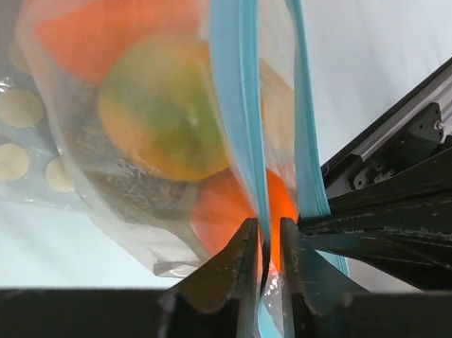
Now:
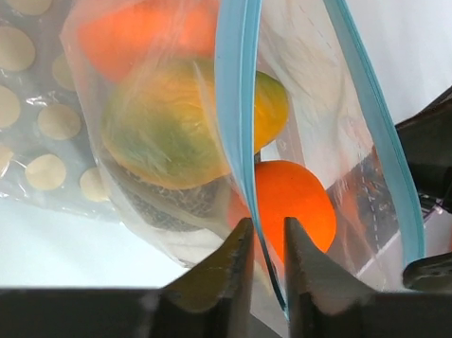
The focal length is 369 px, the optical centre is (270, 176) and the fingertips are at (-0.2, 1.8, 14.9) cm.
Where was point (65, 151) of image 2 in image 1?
[28, 139]
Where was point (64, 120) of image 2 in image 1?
[25, 107]
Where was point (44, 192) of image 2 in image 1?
[5, 183]
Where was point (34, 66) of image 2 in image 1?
out of view
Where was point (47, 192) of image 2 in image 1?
[10, 183]
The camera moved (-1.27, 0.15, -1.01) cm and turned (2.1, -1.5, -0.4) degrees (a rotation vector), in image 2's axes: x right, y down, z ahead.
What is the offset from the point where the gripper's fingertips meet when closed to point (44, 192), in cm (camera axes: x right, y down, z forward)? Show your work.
Match in image 1: (5, 183)
Lens distortion: small
Without the rotation = (5, 183) rotated by (-2.1, 1.5, 0.4) degrees = (19, 195)
Shift in x = 19 - 44 = -25 px
Pixels from centre = 19 - 270 = -251 px
Depth = (focal length * move right - pixels from centre * move ahead) / shift = (369 * (-1.27) - (-251) * (-1.01)) / (-25) = (-468.63 - 253.51) / (-25) = -722.14 / (-25) = 28.9 cm
Right of the camera ~ -17.9 cm
Down from the camera ~ 1.3 cm
From the fingertips = (right, down, depth) - fingertips = (-17.9, 1.3, 28.9) - (-0.2, 1.8, 14.9) = (-17.7, -0.5, 14.0) cm
Would closing now pinch that exact spot? no
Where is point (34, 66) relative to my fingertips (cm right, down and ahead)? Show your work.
Match in image 1: out of view, so can't triangulate
Depth by eye ~ 26.4 cm
Right of the camera = (x - centre x) * depth / focal length = (34 - 270) * 26.4 / 369 = -16.9 cm
Down from the camera = (y - centre y) * depth / focal length = (66 - 176) * 26.4 / 369 = -7.9 cm
From the fingertips = (right, down, depth) - fingertips = (-16.9, -7.9, 26.4) - (-0.2, 1.8, 14.9) = (-16.7, -9.7, 11.5) cm
Would closing now pinch that exact spot? no
